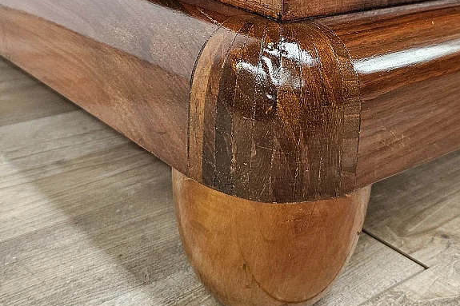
<question>What is the distance between the camera and the bun foot located at (267, 246), in millimeters?</question>
<answer>430</answer>
<question>Quick one: depth of the surface at (286, 240), in millimeters?</question>
<answer>429</answer>
<question>The surface at (241, 106) closer than the surface at (14, 280)? Reply YES or NO.</question>
<answer>YES</answer>
<question>Estimate the distance between the camera and the surface at (106, 3). I need it in millimeters.</question>
<answer>492</answer>
<question>how far is it the surface at (286, 240) to the bun foot located at (267, 246)
I need it in millimeters.</question>
<answer>9</answer>
<question>Determine the distance from the surface at (14, 280) to the surface at (241, 106). I need it in millimeters.</question>
<answer>170</answer>
